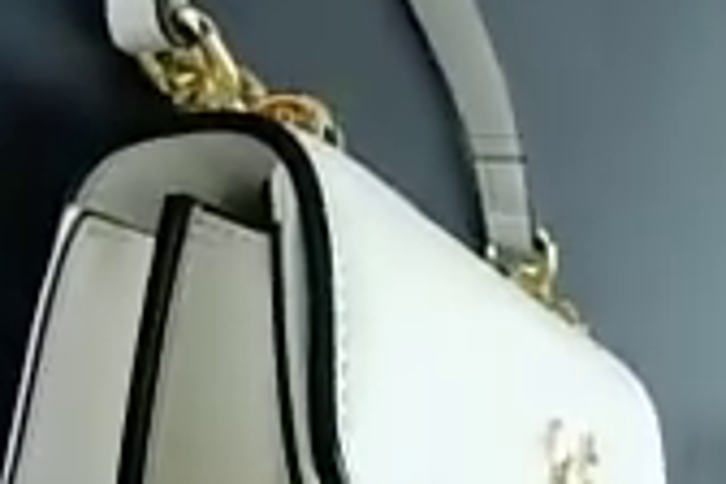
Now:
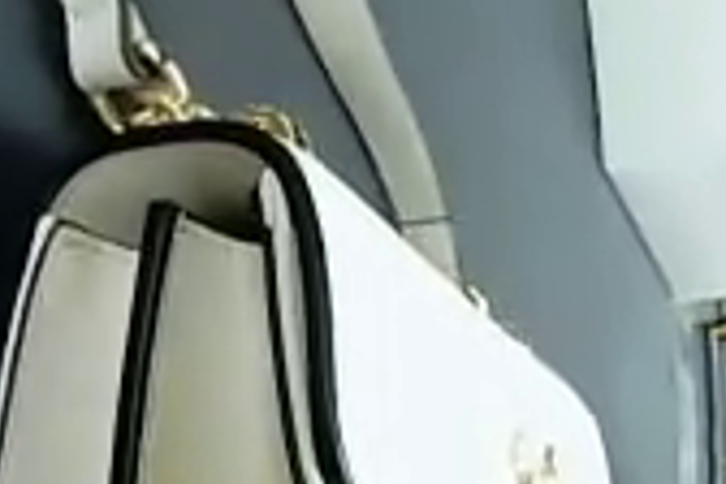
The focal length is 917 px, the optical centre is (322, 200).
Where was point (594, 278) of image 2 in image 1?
out of view
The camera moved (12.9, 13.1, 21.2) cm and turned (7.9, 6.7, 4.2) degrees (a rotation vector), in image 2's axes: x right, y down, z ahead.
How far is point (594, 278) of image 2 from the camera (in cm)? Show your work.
Same point in image 1: out of view, so can't triangulate
Depth by eye ≈ 56.7 cm
